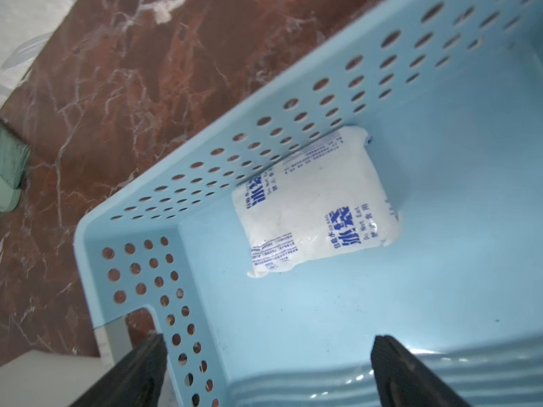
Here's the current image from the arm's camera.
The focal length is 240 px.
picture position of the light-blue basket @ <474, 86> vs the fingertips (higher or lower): higher
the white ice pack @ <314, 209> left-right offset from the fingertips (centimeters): right by 2.7
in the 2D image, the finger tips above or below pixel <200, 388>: above
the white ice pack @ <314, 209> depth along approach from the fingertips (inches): 2.7
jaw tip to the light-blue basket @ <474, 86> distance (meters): 0.176
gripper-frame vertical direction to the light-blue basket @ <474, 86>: up
